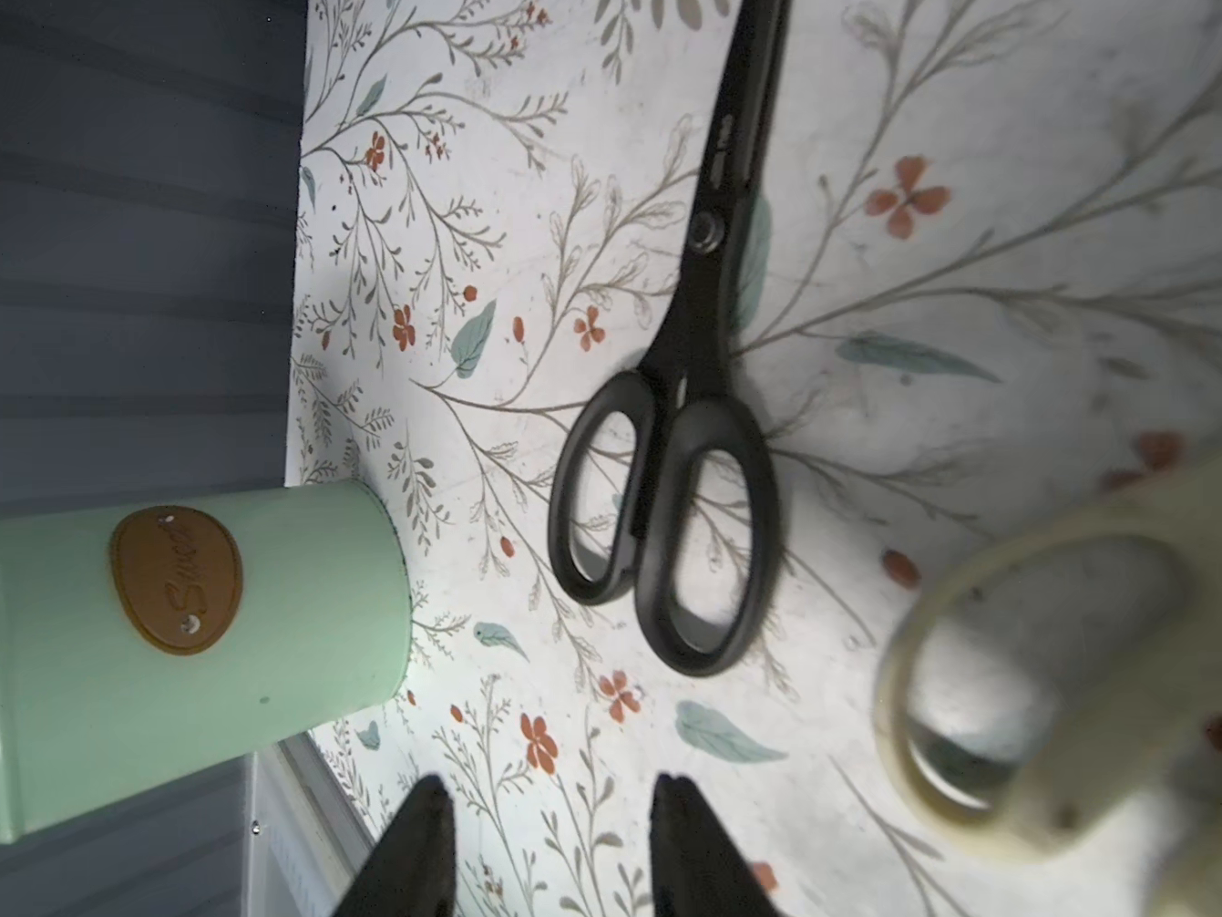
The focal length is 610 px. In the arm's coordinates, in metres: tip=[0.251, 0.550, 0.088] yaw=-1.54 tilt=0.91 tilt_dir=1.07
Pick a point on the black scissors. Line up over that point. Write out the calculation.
Black scissors: at (680, 406)
Where the gripper would land: (790, 682)
Offset right in the picture ≈ -0.027 m
Offset up in the picture ≈ 0.060 m
Picture right, in the arm's axes = (cos(yaw), sin(yaw)) = (cos(-1.54), sin(-1.54)) = (0.031, -1.000)
Picture up, in the arm's axes = (-sin(yaw), cos(yaw)) = (1.000, 0.031)
Move = offset right × picture right + offset up × picture up = -0.027 × (0.031, -1.000) + 0.060 × (1.000, 0.031) = (0.059, 0.029) m
New position = tip + move = (0.251, 0.550) + (0.059, 0.029) = (0.310, 0.579) m
Distance to move = √(0.059² + 0.029²) = 0.066 m
Lined up before the move (within 0.02 m)? 0.066 ≥ 0.02, so no
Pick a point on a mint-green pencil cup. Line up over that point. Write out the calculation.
Mint-green pencil cup: at (121, 645)
Where the gripper would land: (790, 682)
Offset right in the picture ≈ -0.172 m
Offset up in the picture ≈ -0.013 m (measured parallel to the ground, though from here the point appears above the landing spot)
Picture right, in the arm's axes = (cos(yaw), sin(yaw)) = (cos(-1.54), sin(-1.54)) = (0.031, -1.000)
Picture up, in the arm's axes = (-sin(yaw), cos(yaw)) = (1.000, 0.031)
Move = offset right × picture right + offset up × picture up = -0.172 × (0.031, -1.000) + (-0.013) × (1.000, 0.031) = (-0.018, 0.172) m
New position = tip + move = (0.251, 0.550) + (-0.018, 0.172) = (0.233, 0.722) m
Distance to move = √((-0.018)² + 0.172²) = 0.173 m
Lined up before the move (within 0.02 m)? 0.173 ≥ 0.02, so no
